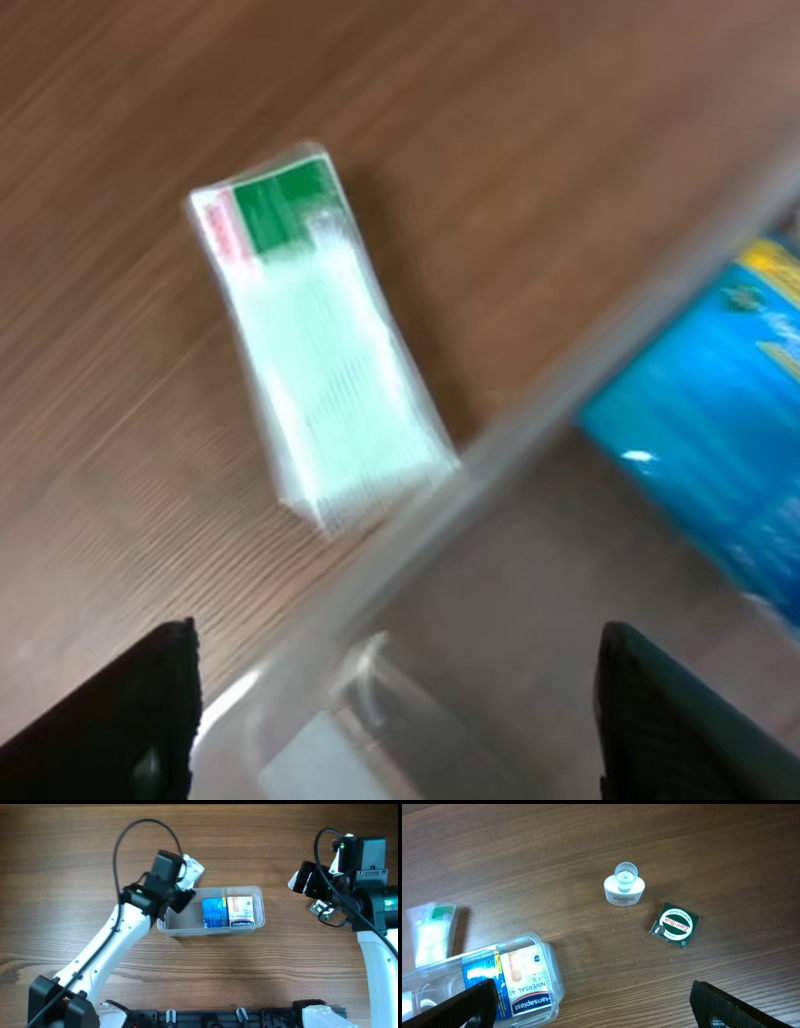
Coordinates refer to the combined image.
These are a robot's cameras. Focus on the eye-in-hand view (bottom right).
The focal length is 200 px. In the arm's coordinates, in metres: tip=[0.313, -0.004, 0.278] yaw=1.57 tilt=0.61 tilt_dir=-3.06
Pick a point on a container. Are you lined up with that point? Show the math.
Container: pixel (548, 959)
Where the gripper would land if lowered straight down: (608, 961)
Offset right in the picture ≈ -0.109 m
Offset up in the picture ≈ 0.003 m
Picture right, in the arm's axes = (cos(yaw), sin(yaw)) = (cos(1.57), sin(1.57)) = (0.001, 1.000)
Picture up, in the arm's axes = (-sin(yaw), cos(yaw)) = (-1.000, 0.001)
Move = offset right · picture right + offset up · picture up = -0.109 · (0.001, 1.000) + 0.003 · (-1.000, 0.001) = (-0.003, -0.109) m
New position = tip + move = (0.313, -0.004) + (-0.003, -0.109) = (0.310, -0.113) m
Distance to move = √((-0.003)² + (-0.109)²) = 0.109 m
Lined up (within 0.02 m)? 0.109 ≥ 0.02, so no
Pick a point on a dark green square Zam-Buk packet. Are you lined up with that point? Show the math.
Dark green square Zam-Buk packet: pixel (674, 925)
Where the gripper would land if lowered straight down: (608, 961)
Offset right in the picture ≈ 0.118 m
Offset up in the picture ≈ 0.064 m
Picture right, in the arm's axes = (cos(yaw), sin(yaw)) = (cos(1.57), sin(1.57)) = (0.001, 1.000)
Picture up, in the arm's axes = (-sin(yaw), cos(yaw)) = (-1.000, 0.001)
Move = offset right · picture right + offset up · picture up = 0.118 · (0.001, 1.000) + 0.064 · (-1.000, 0.001) = (-0.064, 0.118) m
New position = tip + move = (0.313, -0.004) + (-0.064, 0.118) = (0.249, 0.114) m
Distance to move = √((-0.064)² + 0.118²) = 0.134 m
Lined up (within 0.02 m)? 0.134 ≥ 0.02, so no
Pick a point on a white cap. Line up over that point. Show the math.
White cap: pixel (623, 888)
Where the gripper would land if lowered straight down: (608, 961)
Offset right in the picture ≈ 0.024 m
Offset up in the picture ≈ 0.108 m
Picture right, in the arm's axes = (cos(yaw), sin(yaw)) = (cos(1.57), sin(1.57)) = (0.001, 1.000)
Picture up, in the arm's axes = (-sin(yaw), cos(yaw)) = (-1.000, 0.001)
Move = offset right · picture right + offset up · picture up = 0.024 · (0.001, 1.000) + 0.108 · (-1.000, 0.001) = (-0.108, 0.024) m
New position = tip + move = (0.313, -0.004) + (-0.108, 0.024) = (0.205, 0.020) m
Distance to move = √((-0.108)² + 0.024²) = 0.111 m
Lined up already (within 0.02 m)? 0.111 ≥ 0.02, so no
